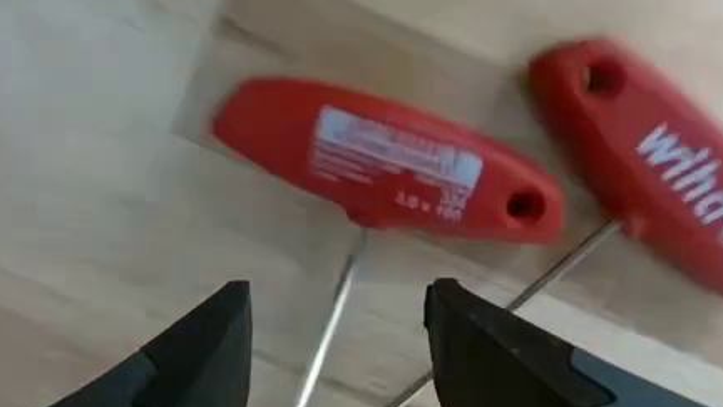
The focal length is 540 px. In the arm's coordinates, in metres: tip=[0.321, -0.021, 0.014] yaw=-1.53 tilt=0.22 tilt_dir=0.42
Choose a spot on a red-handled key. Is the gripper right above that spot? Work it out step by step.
Red-handled key: at (668, 173)
Going straight down, the gripper lands at: (340, 265)
Error right in the image ~ 0.069 m
Error up in the image ~ 0.025 m
Image right, in the arm's axes = (cos(yaw), sin(yaw)) = (cos(-1.53), sin(-1.53)) = (0.041, -0.999)
Image up, in the arm's axes = (-sin(yaw), cos(yaw)) = (0.999, 0.041)
Move = error right * image right + error up * image up = 0.069 * (0.041, -0.999) + 0.025 * (0.999, 0.041) = (0.028, -0.068) m
New position = tip + move = (0.321, -0.021) + (0.028, -0.068) = (0.349, -0.089) m
Distance to move = sqrt(0.028**2 + (-0.068)**2) = 0.074 m
Lined up (within 0.02 m)? 0.074 >= 0.02, so no
